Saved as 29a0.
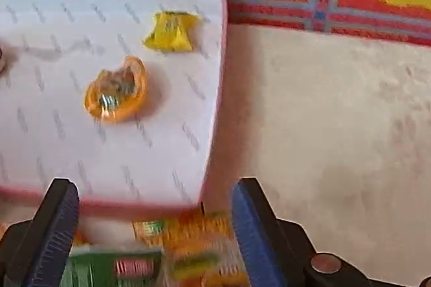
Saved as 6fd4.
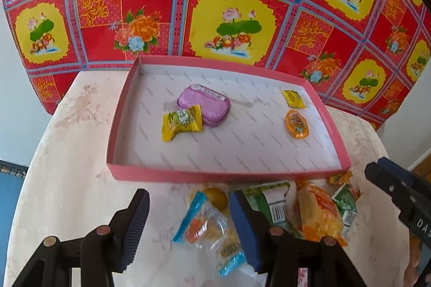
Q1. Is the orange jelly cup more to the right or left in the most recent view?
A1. Right

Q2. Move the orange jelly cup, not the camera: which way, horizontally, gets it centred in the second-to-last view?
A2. Right

